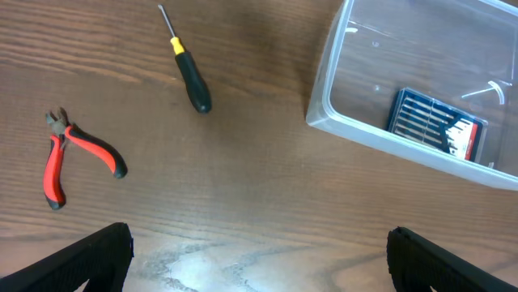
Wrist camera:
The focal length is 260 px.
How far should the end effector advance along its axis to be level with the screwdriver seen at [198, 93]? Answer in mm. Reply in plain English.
Projected onto the approach axis, the distance from the fingertips to the screwdriver seen at [198, 93] comes to 238 millimetres.
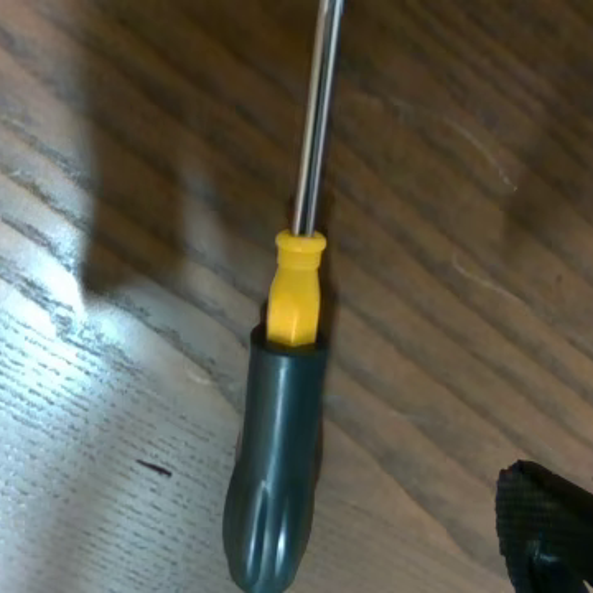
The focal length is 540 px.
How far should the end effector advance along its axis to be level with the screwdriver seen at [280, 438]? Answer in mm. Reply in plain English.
Projected onto the approach axis, the distance from the fingertips to the screwdriver seen at [280, 438] comes to 29 millimetres.
